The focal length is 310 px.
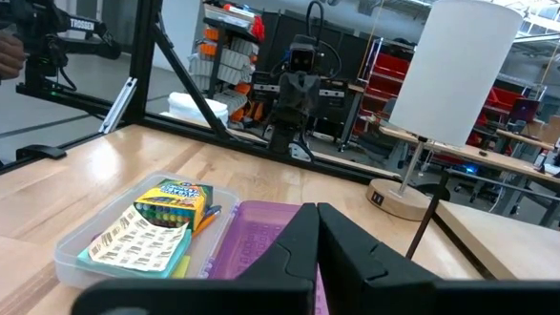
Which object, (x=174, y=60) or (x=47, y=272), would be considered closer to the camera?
(x=47, y=272)

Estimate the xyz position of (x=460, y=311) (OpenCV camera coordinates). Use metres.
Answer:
(0.021, 0.018, 0.035)

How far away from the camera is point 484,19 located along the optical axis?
1.639 feet

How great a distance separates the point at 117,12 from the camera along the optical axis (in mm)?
4101

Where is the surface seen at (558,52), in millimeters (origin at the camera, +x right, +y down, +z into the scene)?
(3683, -1394, 4021)

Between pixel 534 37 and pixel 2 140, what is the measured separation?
19.013 feet

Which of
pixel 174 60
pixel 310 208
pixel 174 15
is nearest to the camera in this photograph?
pixel 310 208

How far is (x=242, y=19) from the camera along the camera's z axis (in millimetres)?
2451

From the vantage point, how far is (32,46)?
0.698 metres

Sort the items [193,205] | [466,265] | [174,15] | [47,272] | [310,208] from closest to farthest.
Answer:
[310,208], [47,272], [193,205], [466,265], [174,15]

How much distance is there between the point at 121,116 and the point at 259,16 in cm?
220.4

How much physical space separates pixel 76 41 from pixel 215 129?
0.396m

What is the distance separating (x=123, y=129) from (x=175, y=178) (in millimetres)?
312

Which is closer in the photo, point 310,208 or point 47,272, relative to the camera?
point 310,208

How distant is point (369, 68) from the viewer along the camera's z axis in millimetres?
3873

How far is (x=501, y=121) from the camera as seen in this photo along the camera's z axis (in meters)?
3.793

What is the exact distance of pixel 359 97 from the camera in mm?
3540

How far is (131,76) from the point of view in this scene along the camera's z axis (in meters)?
0.714

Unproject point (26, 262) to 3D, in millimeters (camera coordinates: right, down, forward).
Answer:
(-240, 100, 292)

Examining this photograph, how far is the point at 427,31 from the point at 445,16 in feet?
0.142

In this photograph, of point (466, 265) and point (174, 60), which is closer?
point (466, 265)

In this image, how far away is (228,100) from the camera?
2.716 meters

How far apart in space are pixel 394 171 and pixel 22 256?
280.6 centimetres
